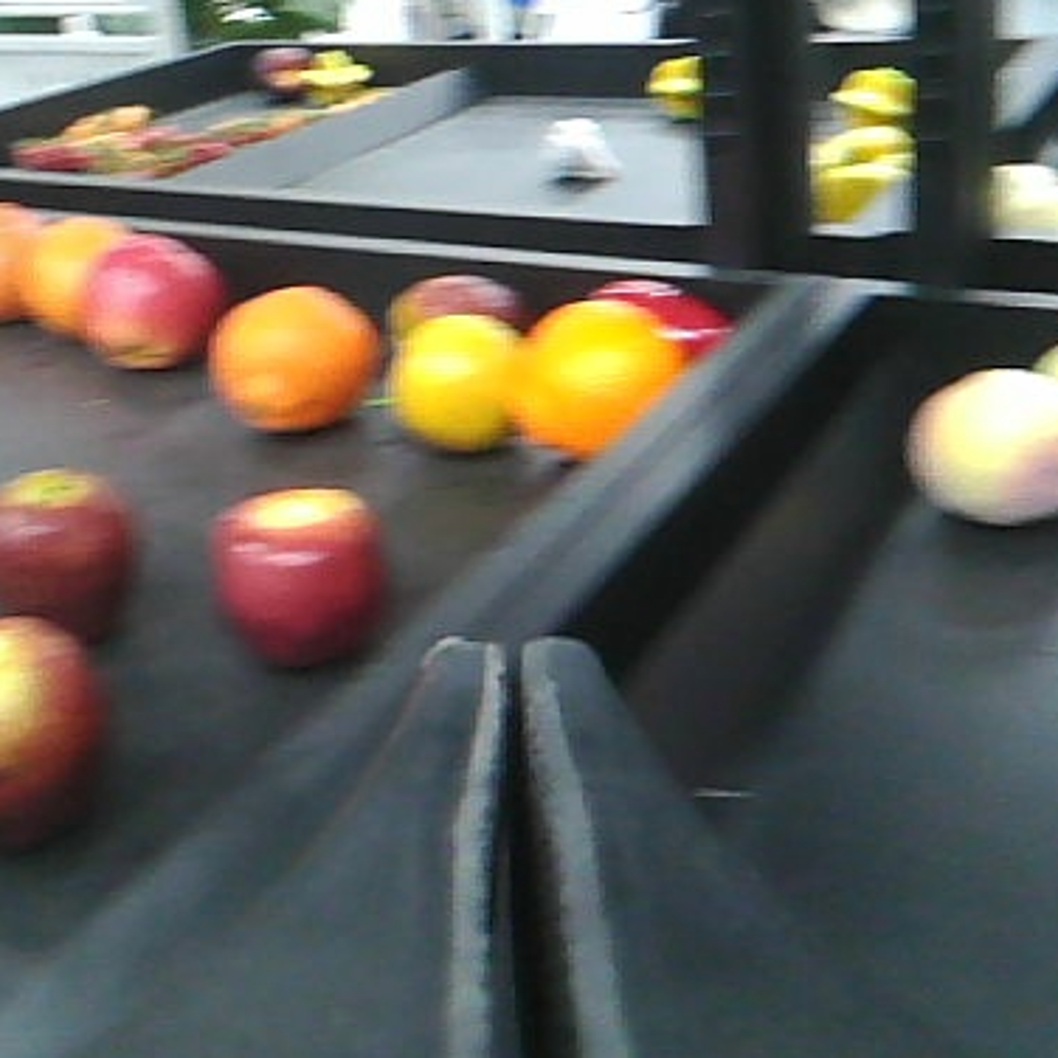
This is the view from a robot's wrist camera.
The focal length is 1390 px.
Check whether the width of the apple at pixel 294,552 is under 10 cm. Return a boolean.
true
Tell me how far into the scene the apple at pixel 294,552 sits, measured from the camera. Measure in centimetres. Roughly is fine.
~61 cm
